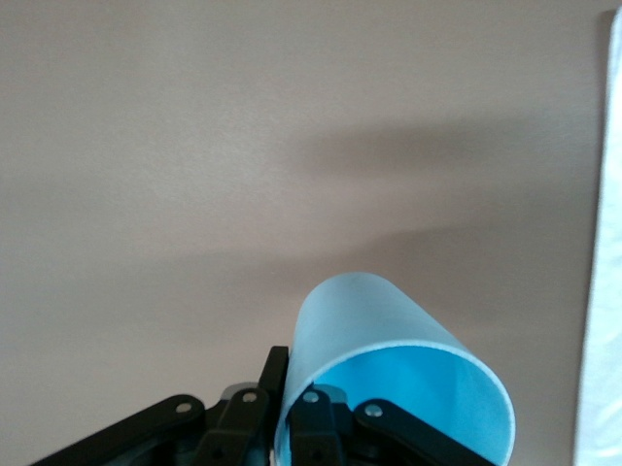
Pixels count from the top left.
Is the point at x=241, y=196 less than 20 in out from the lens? yes
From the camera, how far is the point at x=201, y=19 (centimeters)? 25.9 cm
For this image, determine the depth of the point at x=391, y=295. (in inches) 6.3 in
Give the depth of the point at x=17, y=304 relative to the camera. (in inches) 12.4 in
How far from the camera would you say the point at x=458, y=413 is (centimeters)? 14.8 cm
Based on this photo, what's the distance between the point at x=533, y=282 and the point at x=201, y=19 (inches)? 12.0 in
